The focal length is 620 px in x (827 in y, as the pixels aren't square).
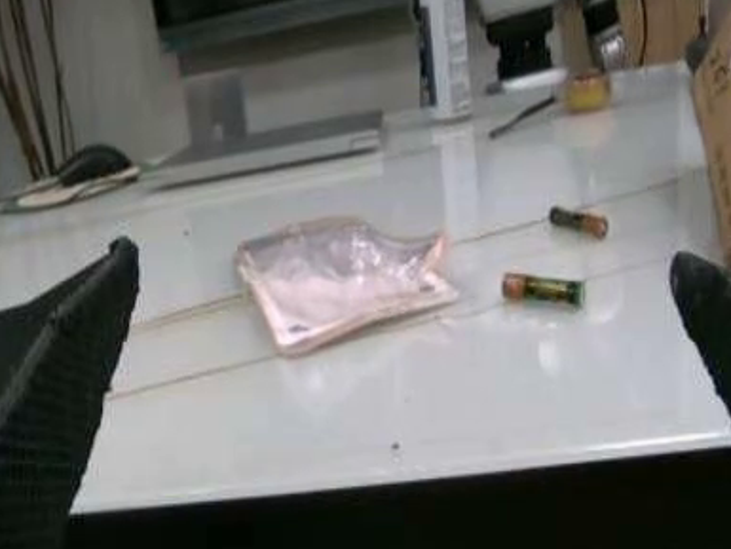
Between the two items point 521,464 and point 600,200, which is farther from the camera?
point 600,200

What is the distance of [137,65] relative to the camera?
257.0 centimetres

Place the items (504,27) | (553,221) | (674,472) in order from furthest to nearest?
1. (504,27)
2. (553,221)
3. (674,472)

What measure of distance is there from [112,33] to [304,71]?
2.735ft

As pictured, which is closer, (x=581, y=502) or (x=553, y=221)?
(x=581, y=502)

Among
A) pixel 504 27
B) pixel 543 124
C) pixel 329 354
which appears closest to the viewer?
pixel 329 354

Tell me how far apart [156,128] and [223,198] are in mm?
2140

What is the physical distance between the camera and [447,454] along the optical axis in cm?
24.8

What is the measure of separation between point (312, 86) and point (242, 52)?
31.0cm

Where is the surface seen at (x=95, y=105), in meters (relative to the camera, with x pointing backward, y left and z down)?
(-2.628, 1.183, -0.556)

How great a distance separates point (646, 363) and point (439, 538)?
0.359ft

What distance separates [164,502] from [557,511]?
157mm

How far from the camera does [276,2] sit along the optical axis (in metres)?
2.363

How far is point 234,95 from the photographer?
2059mm

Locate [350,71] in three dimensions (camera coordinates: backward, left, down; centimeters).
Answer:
(-253.1, 6.4, -63.2)

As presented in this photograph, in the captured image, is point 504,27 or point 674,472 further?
point 504,27

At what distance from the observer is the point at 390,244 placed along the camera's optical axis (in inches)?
16.16

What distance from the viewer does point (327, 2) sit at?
91.81 inches

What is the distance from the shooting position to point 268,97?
8.435ft

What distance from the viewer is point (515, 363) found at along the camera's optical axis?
292 millimetres

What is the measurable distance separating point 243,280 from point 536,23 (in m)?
0.757

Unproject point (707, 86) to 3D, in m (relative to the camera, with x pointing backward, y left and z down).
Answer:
(-0.405, -0.222, -0.092)

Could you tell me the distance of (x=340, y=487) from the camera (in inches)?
9.60
